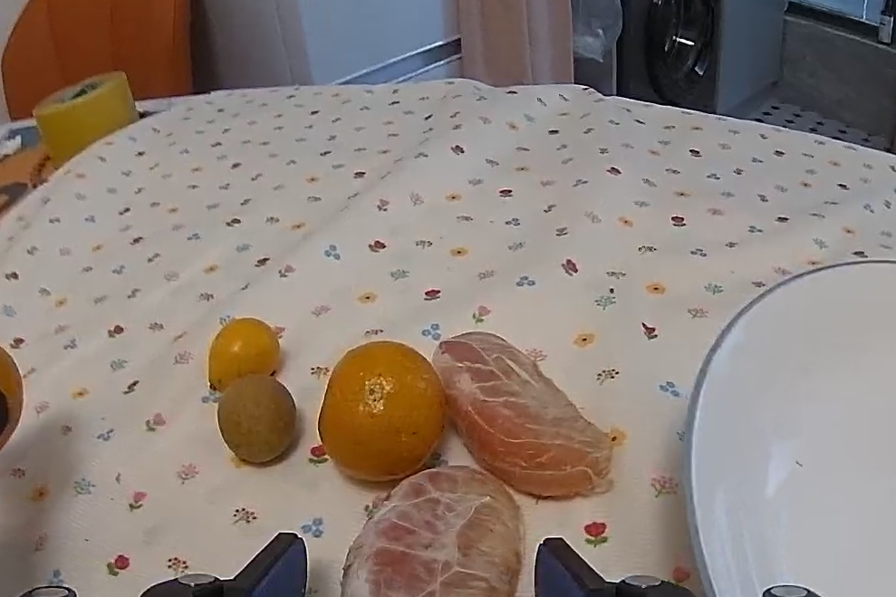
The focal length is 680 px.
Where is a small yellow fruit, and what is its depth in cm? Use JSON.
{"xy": [244, 352], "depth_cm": 22.7}
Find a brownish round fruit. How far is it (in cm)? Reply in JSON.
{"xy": [257, 416], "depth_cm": 20.2}
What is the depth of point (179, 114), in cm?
46.6
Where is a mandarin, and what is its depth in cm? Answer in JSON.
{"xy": [384, 411], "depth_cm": 18.1}
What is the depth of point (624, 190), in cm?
30.8
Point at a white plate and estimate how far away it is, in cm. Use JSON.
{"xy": [805, 352], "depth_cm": 18.3}
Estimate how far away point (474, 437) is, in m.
0.191
